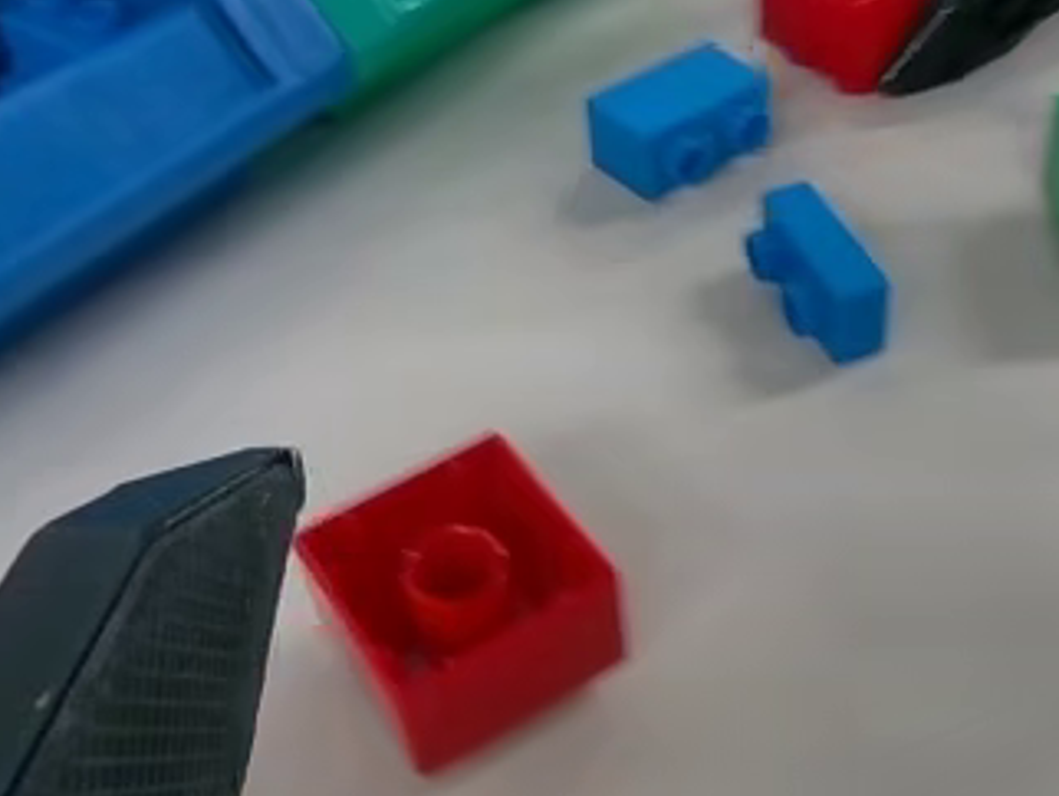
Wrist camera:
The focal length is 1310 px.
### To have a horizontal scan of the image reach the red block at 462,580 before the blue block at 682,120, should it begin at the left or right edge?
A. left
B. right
A

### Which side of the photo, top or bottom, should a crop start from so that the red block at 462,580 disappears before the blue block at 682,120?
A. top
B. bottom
B

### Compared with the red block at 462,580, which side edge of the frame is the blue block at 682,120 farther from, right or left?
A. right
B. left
B

